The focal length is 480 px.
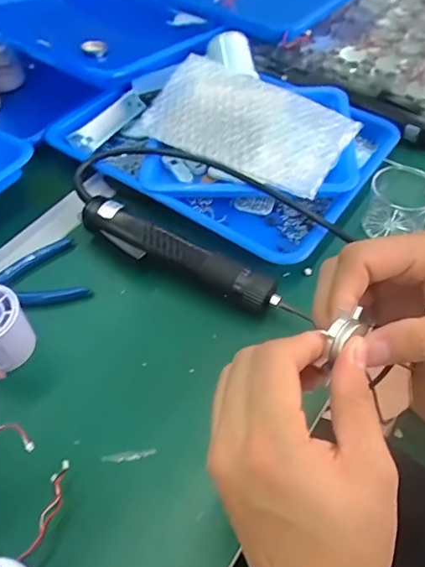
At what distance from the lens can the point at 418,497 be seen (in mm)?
477

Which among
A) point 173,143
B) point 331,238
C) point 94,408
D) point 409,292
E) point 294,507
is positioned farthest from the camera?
point 173,143

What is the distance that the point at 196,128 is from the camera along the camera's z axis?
510mm

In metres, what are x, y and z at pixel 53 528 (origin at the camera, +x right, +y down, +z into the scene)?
(-0.108, 0.166, 0.325)

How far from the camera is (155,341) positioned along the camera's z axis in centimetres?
41.0

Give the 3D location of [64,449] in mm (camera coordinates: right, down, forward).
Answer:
(-111, 125, 359)

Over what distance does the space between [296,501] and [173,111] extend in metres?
0.441

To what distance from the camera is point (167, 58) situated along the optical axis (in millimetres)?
595

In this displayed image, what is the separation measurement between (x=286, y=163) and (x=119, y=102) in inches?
10.11

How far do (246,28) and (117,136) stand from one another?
241mm

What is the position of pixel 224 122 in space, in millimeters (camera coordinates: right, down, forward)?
(13, -174, 514)

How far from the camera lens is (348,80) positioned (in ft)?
2.020

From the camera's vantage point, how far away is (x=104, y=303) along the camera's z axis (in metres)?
0.439

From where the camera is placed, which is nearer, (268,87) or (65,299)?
(65,299)

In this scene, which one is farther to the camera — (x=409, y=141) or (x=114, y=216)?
(x=409, y=141)

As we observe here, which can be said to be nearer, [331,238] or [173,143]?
[331,238]

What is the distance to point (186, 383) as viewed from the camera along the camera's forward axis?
1.278 ft

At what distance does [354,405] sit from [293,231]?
274mm

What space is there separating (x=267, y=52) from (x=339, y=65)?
9.8 cm

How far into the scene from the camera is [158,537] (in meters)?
0.328

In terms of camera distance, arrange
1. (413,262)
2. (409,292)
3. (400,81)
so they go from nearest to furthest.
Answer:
1. (413,262)
2. (409,292)
3. (400,81)

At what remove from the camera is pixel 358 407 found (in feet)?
0.749
